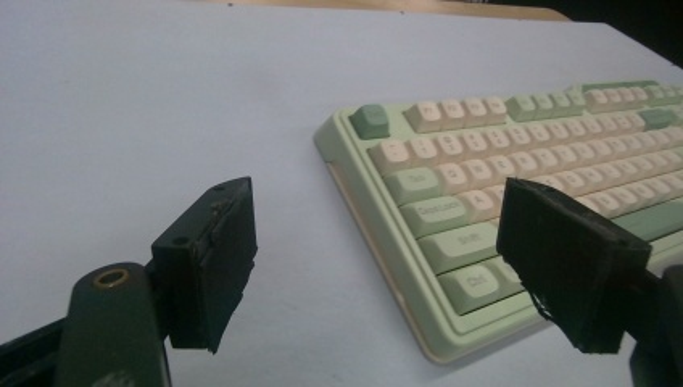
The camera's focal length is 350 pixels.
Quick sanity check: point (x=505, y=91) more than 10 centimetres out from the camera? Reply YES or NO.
YES
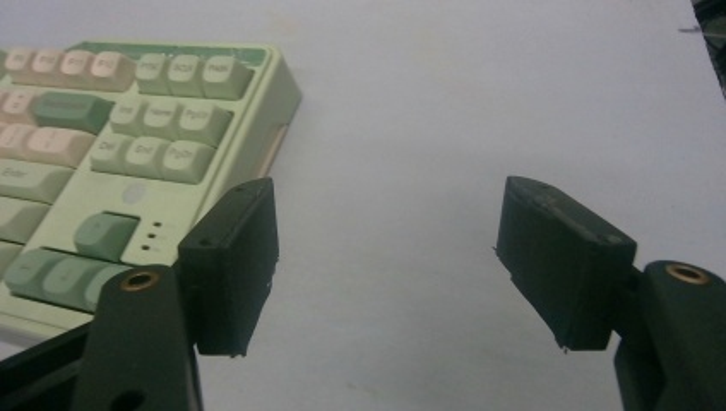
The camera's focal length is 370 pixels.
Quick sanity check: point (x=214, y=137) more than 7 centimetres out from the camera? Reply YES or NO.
YES
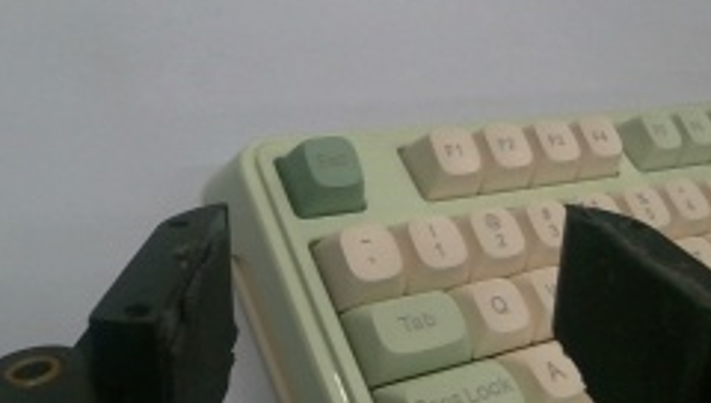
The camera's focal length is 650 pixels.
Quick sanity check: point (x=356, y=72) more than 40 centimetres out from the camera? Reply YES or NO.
NO
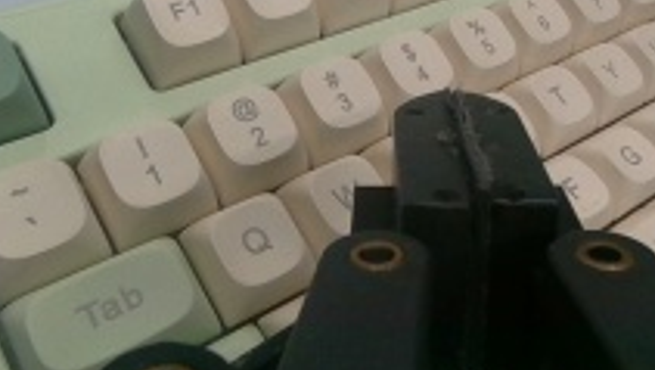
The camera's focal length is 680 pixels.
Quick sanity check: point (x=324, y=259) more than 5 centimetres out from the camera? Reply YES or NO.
YES
